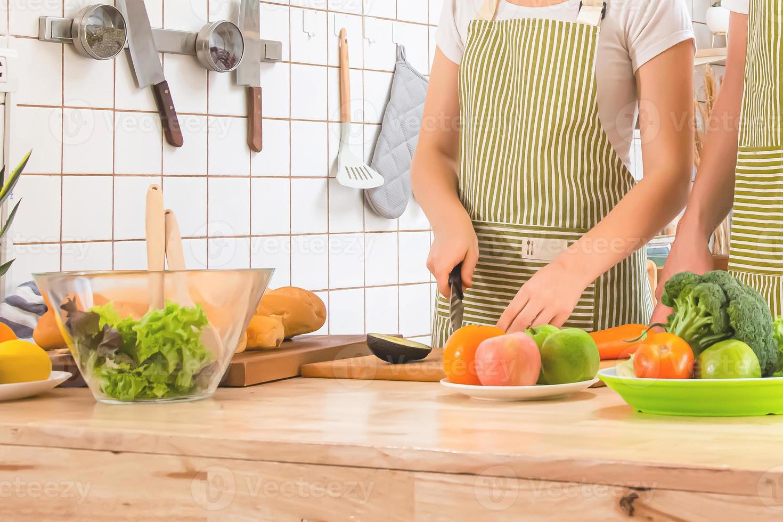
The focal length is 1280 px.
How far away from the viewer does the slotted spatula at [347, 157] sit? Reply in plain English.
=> I'd estimate 9.9 feet.
